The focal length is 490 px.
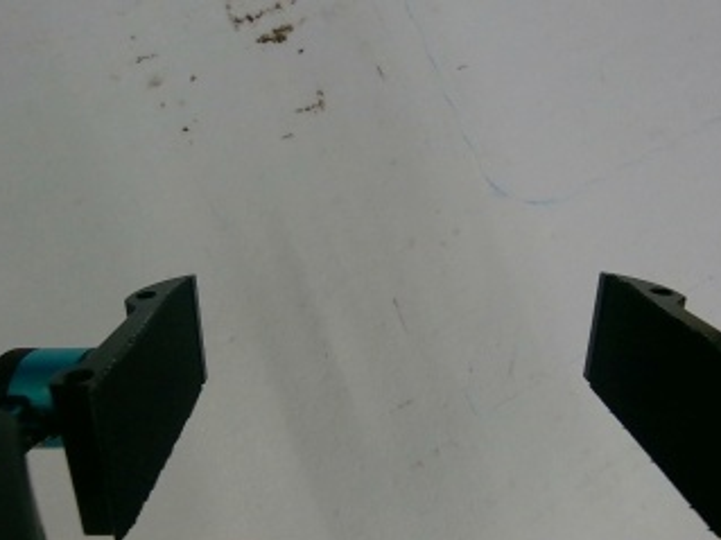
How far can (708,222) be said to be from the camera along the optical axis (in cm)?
26.3

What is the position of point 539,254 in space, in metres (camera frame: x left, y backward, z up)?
(-0.085, -0.237, 0.008)

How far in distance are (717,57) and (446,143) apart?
0.166m

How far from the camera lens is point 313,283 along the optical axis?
0.686 feet

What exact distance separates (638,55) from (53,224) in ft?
0.936

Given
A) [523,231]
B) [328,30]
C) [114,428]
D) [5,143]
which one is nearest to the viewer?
[114,428]

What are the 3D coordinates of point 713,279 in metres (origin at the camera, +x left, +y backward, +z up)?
(-0.185, -0.263, -0.005)

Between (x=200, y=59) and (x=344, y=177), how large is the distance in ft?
0.252

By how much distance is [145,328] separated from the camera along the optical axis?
77mm

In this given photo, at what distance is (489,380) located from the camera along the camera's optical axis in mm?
228

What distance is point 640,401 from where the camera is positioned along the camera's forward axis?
0.089m

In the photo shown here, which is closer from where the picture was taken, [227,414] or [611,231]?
[227,414]

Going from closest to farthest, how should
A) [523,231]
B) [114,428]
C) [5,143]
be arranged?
[114,428] < [5,143] < [523,231]

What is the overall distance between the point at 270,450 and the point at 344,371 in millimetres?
45

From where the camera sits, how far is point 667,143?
258 millimetres

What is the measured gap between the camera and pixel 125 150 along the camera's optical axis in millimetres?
192

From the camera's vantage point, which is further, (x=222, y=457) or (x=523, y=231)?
(x=523, y=231)

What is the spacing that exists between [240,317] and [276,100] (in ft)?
0.305

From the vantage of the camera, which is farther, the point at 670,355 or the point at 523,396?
the point at 523,396

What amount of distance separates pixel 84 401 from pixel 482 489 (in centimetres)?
20.6

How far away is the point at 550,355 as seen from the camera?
0.236 meters

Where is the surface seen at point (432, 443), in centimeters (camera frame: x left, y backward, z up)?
(-3.2, -22.0, -7.8)

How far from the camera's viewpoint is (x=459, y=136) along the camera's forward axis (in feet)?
0.749
